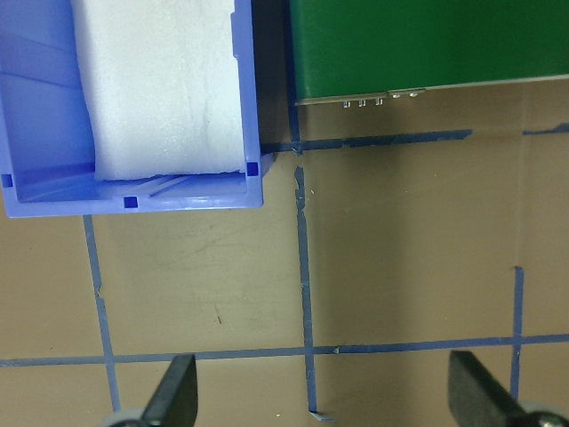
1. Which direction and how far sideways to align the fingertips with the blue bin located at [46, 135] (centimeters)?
22.1 centimeters left or so.
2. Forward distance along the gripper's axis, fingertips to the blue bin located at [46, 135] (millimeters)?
Looks like 205 millimeters.
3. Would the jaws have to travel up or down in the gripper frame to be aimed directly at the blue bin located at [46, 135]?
You'd move up.
